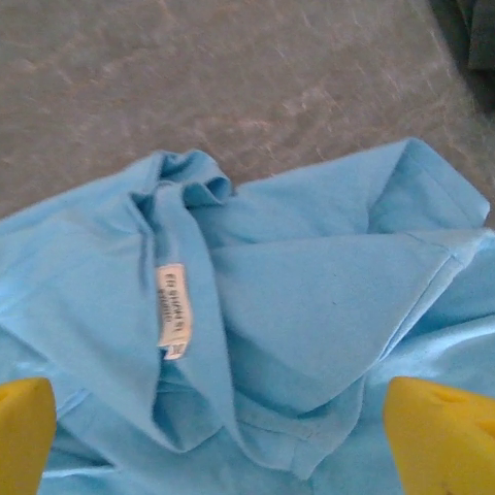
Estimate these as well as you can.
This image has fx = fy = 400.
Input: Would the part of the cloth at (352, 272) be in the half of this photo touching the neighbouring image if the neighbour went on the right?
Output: Yes
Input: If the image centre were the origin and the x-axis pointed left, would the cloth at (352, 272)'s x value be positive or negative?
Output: Negative
